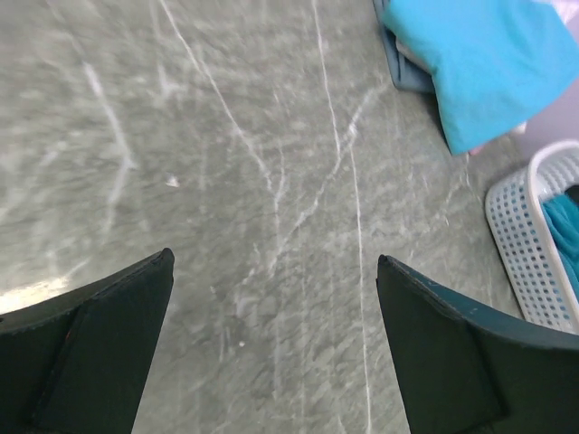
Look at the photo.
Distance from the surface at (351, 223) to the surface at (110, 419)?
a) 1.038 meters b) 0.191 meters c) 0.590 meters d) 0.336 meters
d) 0.336 meters
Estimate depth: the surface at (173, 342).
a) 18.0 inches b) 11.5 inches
b) 11.5 inches
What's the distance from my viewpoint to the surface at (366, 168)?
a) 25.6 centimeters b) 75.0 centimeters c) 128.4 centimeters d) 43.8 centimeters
d) 43.8 centimeters
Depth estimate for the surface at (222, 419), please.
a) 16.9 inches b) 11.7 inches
b) 11.7 inches
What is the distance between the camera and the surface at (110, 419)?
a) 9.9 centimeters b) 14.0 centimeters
a) 9.9 centimeters
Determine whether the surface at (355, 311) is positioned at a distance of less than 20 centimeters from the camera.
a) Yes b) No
b) No
